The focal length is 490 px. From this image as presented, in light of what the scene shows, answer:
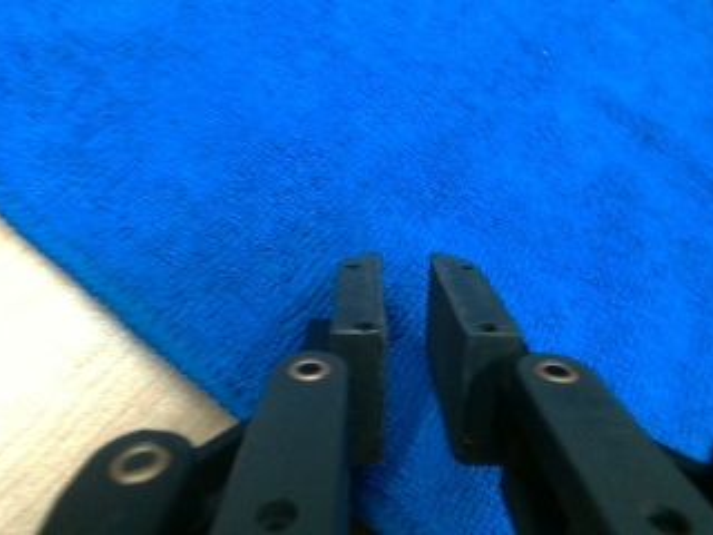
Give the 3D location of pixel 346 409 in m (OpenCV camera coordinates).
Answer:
(-0.001, 0.018, 0.060)

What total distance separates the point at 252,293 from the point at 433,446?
47mm

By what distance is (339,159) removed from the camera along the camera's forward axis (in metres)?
0.125

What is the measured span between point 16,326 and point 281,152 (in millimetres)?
70

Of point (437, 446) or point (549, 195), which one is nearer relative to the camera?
point (437, 446)

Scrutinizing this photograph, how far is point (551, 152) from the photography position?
15.6cm

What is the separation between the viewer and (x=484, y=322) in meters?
0.075

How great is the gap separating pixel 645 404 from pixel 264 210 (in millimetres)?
98

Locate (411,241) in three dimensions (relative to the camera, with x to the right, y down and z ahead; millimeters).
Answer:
(13, -6, 119)

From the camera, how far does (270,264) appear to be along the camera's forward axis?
103mm

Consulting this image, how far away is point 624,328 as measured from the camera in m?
0.121

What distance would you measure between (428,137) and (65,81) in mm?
93

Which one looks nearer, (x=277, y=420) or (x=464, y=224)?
(x=277, y=420)

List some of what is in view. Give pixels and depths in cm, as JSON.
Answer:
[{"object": "towel", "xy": [553, 134], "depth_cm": 16.1}]

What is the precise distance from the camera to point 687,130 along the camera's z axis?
17.9 centimetres

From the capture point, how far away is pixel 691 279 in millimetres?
140

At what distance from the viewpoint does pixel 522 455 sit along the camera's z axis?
6.5 cm
